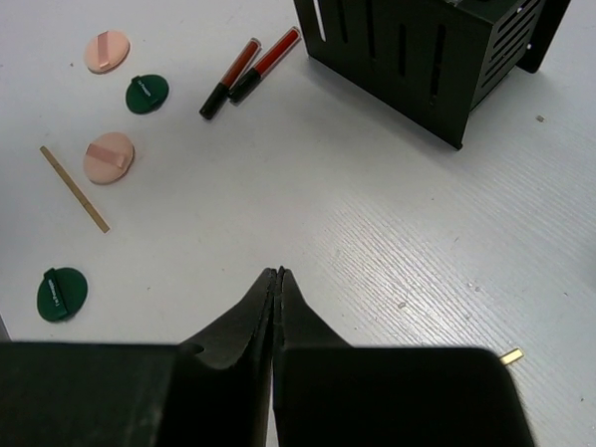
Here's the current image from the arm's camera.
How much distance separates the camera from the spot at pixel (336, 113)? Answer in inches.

14.8 inches

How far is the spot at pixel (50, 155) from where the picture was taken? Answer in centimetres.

44.1 centimetres

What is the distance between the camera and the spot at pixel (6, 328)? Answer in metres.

0.366 metres

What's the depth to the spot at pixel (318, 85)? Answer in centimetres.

39.4 centimetres

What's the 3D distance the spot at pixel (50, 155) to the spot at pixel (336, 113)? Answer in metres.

0.327 metres

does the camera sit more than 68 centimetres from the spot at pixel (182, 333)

no

